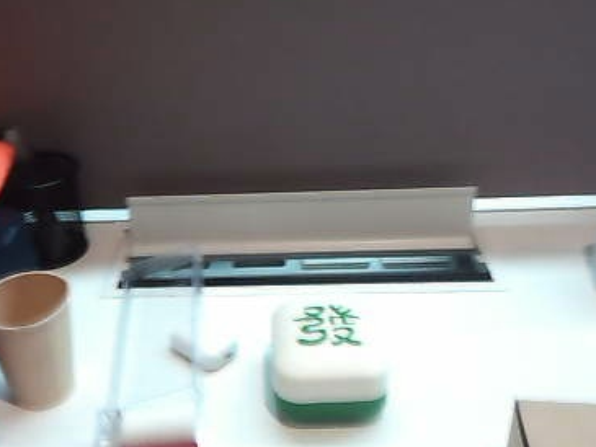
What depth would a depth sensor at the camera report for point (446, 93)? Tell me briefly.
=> Point (446, 93) has a depth from the camera of 0.772 m.
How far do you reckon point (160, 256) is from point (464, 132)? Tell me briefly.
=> The distance separating point (160, 256) and point (464, 132) is roughly 0.344 m.
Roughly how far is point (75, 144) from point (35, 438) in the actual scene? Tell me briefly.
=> Point (35, 438) lies at a distance from point (75, 144) of about 0.344 m.
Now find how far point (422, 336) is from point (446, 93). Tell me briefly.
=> Measured point to point, point (446, 93) and point (422, 336) are 0.260 m apart.
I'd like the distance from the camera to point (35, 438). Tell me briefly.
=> Point (35, 438) is at a depth of 0.552 m.
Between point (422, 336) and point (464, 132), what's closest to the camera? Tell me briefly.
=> Measured from the camera, the closer of point (422, 336) and point (464, 132) is point (422, 336).
